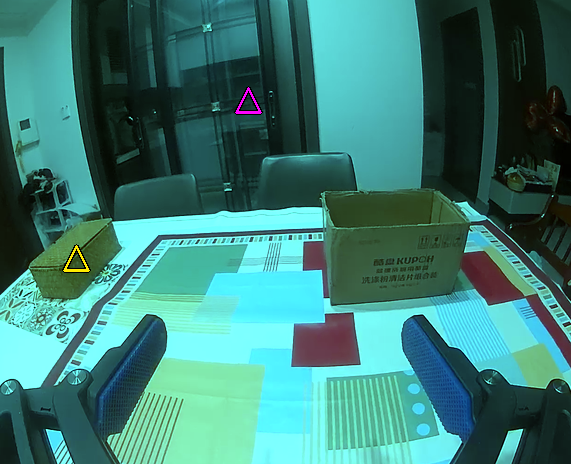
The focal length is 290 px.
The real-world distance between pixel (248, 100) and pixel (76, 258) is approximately 129 centimeters.
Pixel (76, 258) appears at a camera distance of 54 centimeters.
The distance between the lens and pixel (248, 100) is 151 centimeters.
